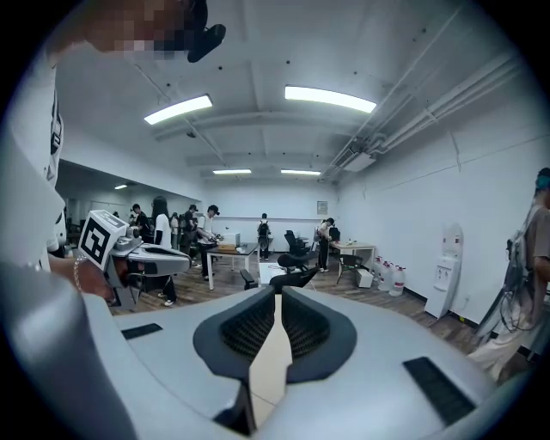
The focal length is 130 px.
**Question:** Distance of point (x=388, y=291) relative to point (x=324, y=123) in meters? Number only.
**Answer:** 3.74

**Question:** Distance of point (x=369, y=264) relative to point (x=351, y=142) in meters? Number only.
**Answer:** 3.11

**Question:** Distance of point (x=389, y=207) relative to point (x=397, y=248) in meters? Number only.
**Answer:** 0.95

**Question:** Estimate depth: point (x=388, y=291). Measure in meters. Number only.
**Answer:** 1.90

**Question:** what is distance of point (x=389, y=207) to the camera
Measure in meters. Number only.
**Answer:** 2.45

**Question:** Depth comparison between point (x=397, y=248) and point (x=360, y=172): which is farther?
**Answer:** point (x=360, y=172)

